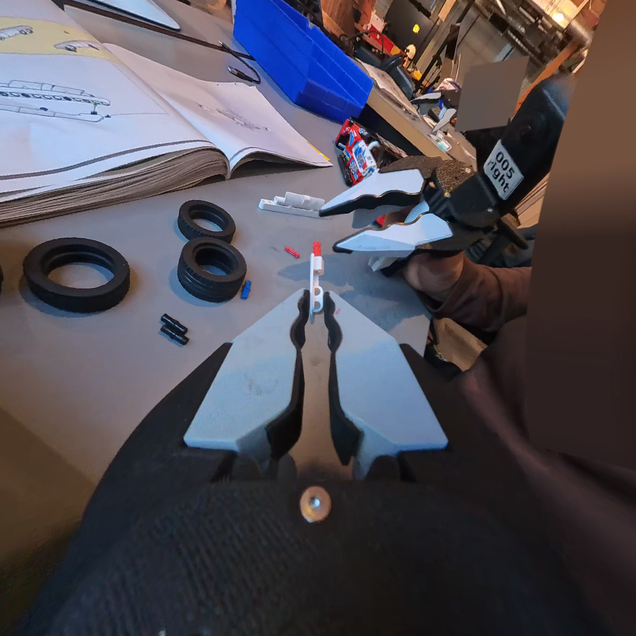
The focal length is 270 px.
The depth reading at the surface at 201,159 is 0.232 m.
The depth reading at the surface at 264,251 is 0.247 m.
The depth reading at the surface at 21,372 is 0.118 m.
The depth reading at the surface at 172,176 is 0.218 m.
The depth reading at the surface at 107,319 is 0.147 m.
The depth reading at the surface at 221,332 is 0.178 m.
